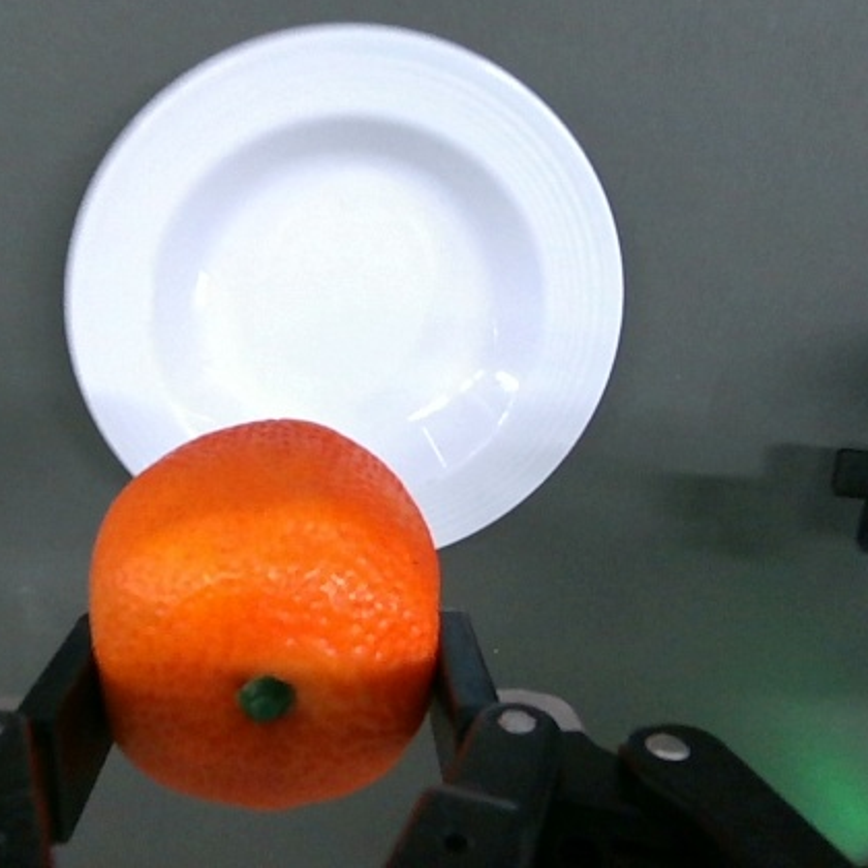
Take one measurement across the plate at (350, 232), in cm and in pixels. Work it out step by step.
Real span ≈ 21.5 cm
Opposite edges: (81, 205), (616, 334)
Apparent span = sqrt((616 - 81)^2 + (334 - 205)^2) = 550 px
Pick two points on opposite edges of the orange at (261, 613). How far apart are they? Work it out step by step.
Real span ≈ 5.9 cm
Opposite edges: (89, 613), (437, 613)
Apparent span = 437 - 89 = 348 px
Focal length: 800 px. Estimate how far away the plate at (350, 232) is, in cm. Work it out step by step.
Depth = focal length * real span / apparent span = 800 * 21.5 / 550 = 31.3 cm
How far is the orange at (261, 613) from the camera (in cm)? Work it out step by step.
Depth = focal length * real span / apparent span = 800 * 5.9 / 348 = 13.6 cm
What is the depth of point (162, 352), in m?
0.327
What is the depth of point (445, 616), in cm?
15.0
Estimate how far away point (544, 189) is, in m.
0.307
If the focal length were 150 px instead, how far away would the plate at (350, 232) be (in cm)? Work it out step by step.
Depth = focal length * real span / apparent span = 150 * 21.5 / 550 = 5.9 cm
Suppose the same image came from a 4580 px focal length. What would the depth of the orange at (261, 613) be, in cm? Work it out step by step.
Depth = focal length * real span / apparent span = 4580 * 5.9 / 348 = 77.6 cm
